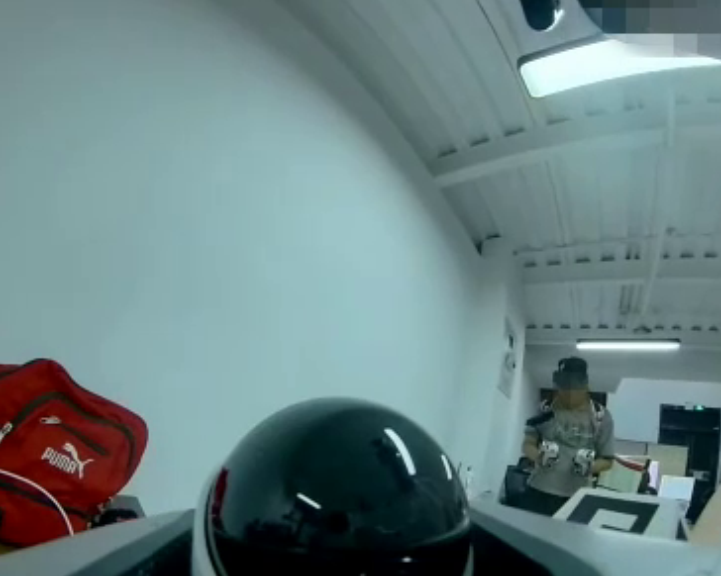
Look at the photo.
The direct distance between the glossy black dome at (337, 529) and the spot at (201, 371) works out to 79 cm.
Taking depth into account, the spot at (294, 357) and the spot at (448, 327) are 130 cm apart.
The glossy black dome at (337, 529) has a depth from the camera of 7 cm.
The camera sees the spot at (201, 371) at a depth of 71 cm.
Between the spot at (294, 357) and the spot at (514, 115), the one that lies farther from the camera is the spot at (514, 115).
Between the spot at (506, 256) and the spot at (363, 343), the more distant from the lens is the spot at (506, 256).
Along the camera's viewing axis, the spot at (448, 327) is 198 cm out.
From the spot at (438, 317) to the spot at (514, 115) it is 133 cm.
